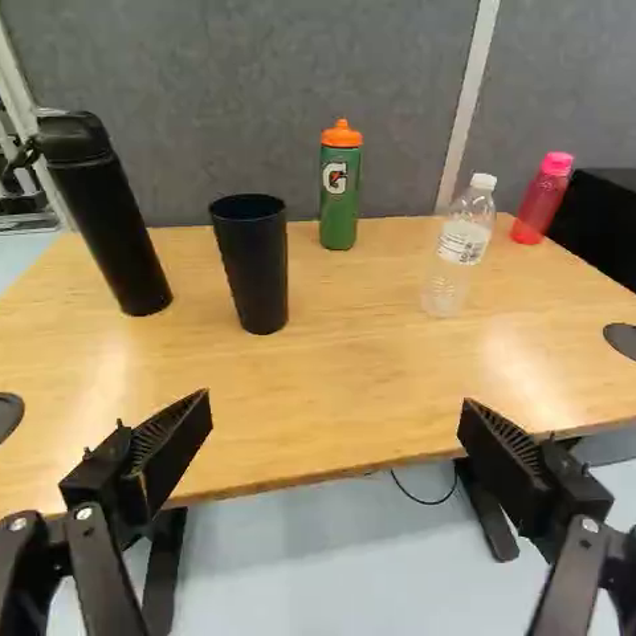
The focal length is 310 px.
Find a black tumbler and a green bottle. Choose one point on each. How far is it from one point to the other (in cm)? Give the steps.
Black tumbler: pixel (249, 221), depth ~ 33.3 cm
Green bottle: pixel (341, 142), depth ~ 52.0 cm
Gap in the image plane ~ 22.2 cm
Depth gap = 52.0 - 33.3 = 18.7 cm
Straight-line distance = sqrt(gap in the image plane**2 + depth gap**2) = sqrt(22.2**2 + 18.7**2) = 29.0 cm
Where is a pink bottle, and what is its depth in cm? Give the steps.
Position in the image: (543, 192)
Edge pixels: (526, 190), (558, 204)
Size in pixels = sqrt((558 - 526)**2 + (204 - 190)**2) = 35 px
Real size ~ 6.6 cm
Distance = focal length * real size / size in pixels = 310 * 6.6 / 35 = 58.5 cm
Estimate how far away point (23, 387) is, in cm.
36.3
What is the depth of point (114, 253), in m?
0.40
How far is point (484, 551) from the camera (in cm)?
84.4
